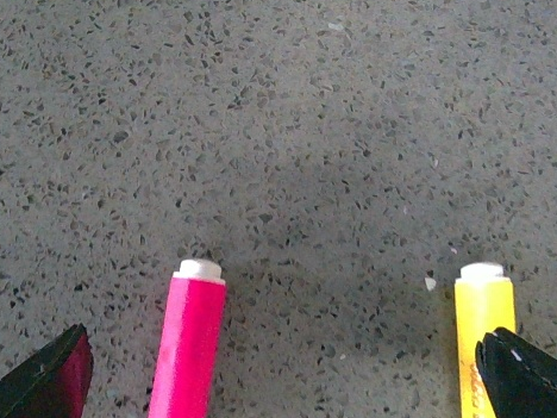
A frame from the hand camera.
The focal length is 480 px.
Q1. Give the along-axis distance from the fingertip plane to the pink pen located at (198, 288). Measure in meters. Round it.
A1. 0.03

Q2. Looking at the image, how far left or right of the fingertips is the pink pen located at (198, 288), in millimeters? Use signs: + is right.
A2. -19

